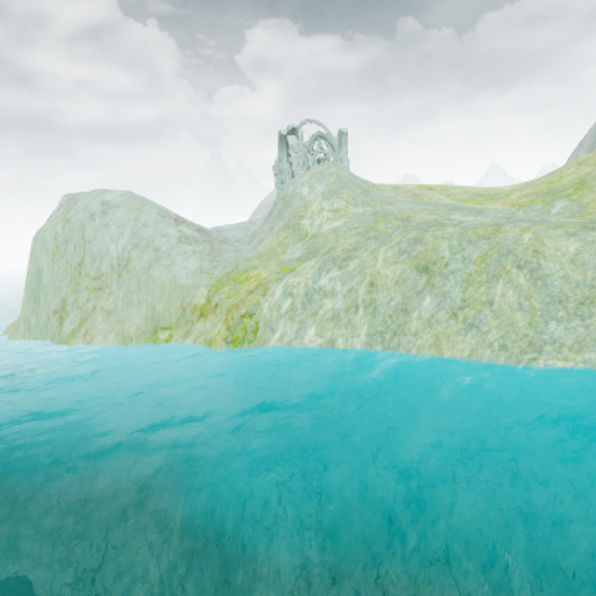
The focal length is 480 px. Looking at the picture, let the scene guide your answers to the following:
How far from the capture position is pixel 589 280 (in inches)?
574

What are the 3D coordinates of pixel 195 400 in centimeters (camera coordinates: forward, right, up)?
(1985, -429, -439)

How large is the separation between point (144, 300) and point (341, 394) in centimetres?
1372

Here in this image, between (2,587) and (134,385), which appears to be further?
(134,385)

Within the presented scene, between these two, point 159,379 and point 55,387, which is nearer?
point 159,379

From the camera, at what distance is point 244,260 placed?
2567cm

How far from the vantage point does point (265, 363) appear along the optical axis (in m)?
19.6

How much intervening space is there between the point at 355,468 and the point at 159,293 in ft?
52.3

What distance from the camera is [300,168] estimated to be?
53.5 meters

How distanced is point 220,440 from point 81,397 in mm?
9042

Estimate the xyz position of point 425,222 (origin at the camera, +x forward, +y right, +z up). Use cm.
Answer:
(2227, 593, 338)

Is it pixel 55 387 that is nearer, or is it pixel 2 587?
pixel 2 587

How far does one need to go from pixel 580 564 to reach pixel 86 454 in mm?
18688

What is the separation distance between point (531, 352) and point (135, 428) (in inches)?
627

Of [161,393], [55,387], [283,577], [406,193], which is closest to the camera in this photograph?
[283,577]

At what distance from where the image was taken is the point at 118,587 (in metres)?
15.9

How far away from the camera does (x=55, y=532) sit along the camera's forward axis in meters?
17.5

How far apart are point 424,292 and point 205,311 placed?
11.3 meters

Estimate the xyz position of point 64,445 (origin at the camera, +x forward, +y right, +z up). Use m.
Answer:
(20.88, -10.27, -6.57)

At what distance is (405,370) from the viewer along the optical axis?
1578 cm

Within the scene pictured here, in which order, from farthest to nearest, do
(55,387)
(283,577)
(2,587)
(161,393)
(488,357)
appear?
1. (55,387)
2. (161,393)
3. (2,587)
4. (488,357)
5. (283,577)

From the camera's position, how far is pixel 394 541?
11.8 metres

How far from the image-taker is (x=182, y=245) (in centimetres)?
2771
